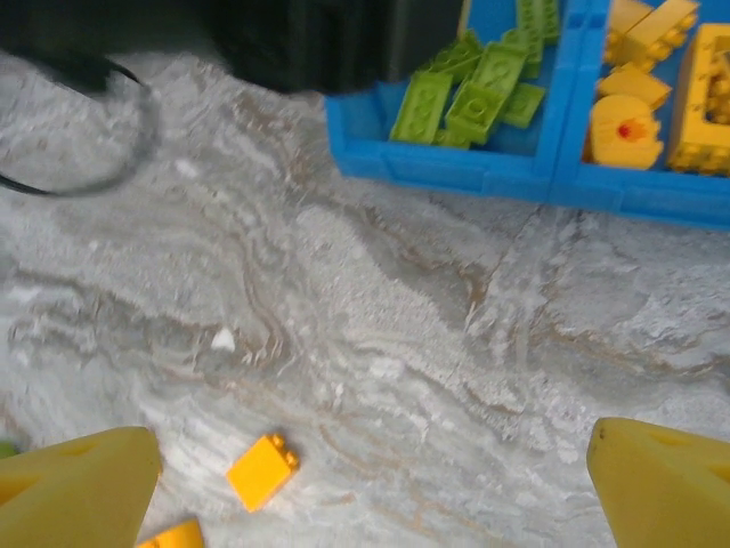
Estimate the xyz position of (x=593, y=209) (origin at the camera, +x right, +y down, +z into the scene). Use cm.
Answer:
(15.0, -4.3, 29.2)

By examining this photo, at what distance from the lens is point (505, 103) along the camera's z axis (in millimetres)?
322

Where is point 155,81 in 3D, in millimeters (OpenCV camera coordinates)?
(-229, -209, 479)

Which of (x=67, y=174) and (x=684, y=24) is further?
(x=67, y=174)

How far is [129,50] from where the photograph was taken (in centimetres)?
11.8

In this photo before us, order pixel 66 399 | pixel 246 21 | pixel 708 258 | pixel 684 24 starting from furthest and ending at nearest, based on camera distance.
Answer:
pixel 66 399, pixel 684 24, pixel 708 258, pixel 246 21

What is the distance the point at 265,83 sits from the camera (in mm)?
130

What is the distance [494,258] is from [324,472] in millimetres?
191

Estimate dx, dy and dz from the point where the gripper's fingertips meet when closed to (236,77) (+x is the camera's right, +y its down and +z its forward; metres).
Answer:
(-0.041, -0.096, 0.043)

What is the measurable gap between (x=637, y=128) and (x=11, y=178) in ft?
1.962

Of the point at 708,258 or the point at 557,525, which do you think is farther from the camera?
the point at 708,258

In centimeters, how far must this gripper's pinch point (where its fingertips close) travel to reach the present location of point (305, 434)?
23.8

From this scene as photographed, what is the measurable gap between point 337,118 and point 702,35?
255mm

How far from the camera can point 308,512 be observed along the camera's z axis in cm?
29.6

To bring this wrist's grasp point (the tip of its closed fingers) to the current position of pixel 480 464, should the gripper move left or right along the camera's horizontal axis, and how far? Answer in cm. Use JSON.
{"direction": "right", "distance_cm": 7.1}

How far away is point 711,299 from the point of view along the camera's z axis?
280 mm

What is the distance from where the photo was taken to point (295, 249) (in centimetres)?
36.6

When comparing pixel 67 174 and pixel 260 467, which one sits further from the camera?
pixel 67 174

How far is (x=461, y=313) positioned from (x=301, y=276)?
0.128 metres

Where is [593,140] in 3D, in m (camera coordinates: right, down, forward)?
(0.151, -0.089, 0.294)

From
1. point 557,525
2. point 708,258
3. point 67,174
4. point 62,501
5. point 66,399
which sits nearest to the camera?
point 62,501

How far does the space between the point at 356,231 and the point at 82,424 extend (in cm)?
27.3

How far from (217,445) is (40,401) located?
17.7 cm

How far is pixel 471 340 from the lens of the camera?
1.010ft

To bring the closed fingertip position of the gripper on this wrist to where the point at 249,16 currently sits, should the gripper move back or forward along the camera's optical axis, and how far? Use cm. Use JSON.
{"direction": "forward", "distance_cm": 3.2}

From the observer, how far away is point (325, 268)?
35.4 cm

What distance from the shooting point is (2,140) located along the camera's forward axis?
509 millimetres
